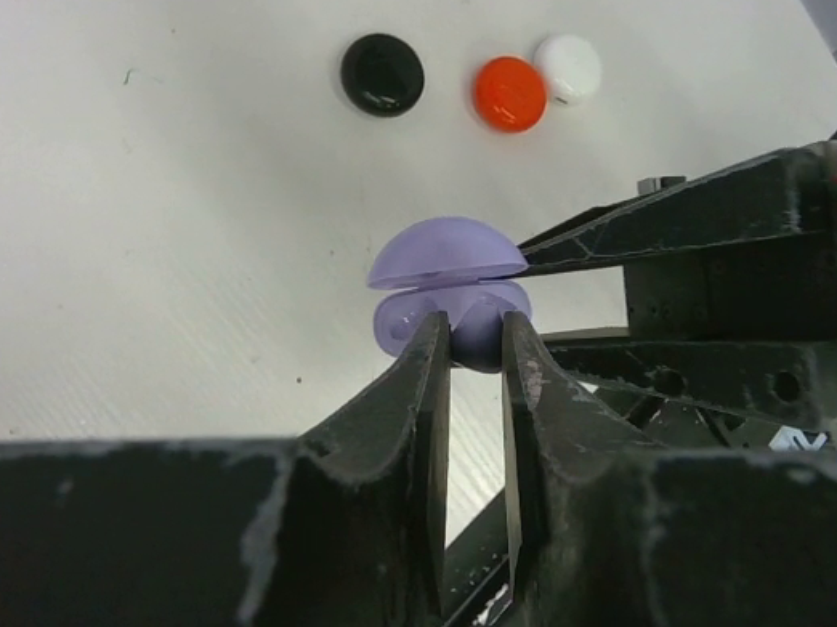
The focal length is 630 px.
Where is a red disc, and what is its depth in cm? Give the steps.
Position in the image: (510, 92)
Edges: (483, 68), (536, 121)
Span in pixels = √((536 − 483)² + (121 − 68)²) = 75 px
Physical span ≈ 4.7 cm
Depth = focal length × physical span ÷ span in pixels = 630 × 4.7 ÷ 75 = 39.5 cm
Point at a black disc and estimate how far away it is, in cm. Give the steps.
Position in the image: (382, 69)
Edges: (342, 75), (424, 75)
Span in pixels = 424 − 342 = 82 px
Physical span ≈ 4.7 cm
Depth = focal length × physical span ÷ span in pixels = 630 × 4.7 ÷ 82 = 36.1 cm
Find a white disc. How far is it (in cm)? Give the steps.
Position in the image: (566, 60)
Edges: (553, 35), (586, 97)
Span in pixels = √((586 − 553)² + (97 − 35)²) = 70 px
Physical span ≈ 4.6 cm
Depth = focal length × physical span ÷ span in pixels = 630 × 4.6 ÷ 70 = 41.4 cm
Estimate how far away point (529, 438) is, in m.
0.08
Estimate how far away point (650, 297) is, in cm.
22.3
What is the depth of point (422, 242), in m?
0.17
